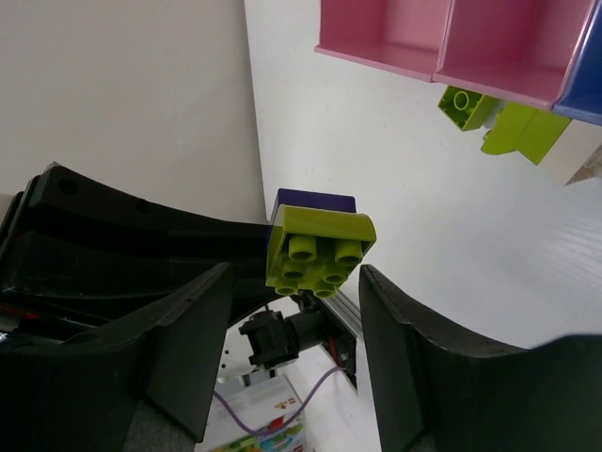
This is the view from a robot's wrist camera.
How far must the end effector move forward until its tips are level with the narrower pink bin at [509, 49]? 5.9 in
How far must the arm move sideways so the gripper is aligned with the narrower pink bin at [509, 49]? Right by 5.1 in
